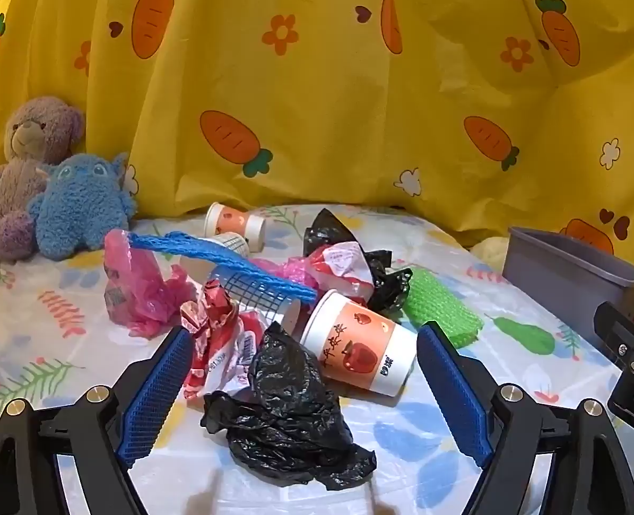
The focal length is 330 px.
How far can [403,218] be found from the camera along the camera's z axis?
1.981ft

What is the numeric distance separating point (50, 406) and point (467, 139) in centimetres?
81.2

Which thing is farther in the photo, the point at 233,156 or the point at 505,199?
the point at 505,199

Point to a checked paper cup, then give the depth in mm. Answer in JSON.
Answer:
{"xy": [250, 291], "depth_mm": 268}

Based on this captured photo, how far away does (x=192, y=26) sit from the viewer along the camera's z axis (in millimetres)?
387

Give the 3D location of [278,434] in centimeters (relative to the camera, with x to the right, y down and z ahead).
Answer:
(-2.1, 10.3, 16.8)

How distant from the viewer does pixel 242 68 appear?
520mm

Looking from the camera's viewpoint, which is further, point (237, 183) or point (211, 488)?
point (237, 183)

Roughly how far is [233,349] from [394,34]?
0.52 m

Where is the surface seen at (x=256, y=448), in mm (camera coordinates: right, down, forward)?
(-35, 115, 167)

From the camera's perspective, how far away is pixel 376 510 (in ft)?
0.49

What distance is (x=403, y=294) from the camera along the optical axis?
1.046ft

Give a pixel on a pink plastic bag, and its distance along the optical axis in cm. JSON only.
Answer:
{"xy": [133, 286], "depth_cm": 25.8}

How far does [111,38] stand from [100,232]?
350 mm

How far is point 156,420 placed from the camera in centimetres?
7.7

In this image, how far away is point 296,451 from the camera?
6.64 inches

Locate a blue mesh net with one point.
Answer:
(224,257)

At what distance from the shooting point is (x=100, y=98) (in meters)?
0.44

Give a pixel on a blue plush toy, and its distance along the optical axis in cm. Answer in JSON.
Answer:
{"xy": [80, 207], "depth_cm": 40.7}

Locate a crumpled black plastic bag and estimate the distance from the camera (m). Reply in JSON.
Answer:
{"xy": [290, 416], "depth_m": 0.171}

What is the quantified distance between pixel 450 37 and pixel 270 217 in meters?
0.55

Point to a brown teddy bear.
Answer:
(17, 172)

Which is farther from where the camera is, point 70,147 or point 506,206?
point 506,206
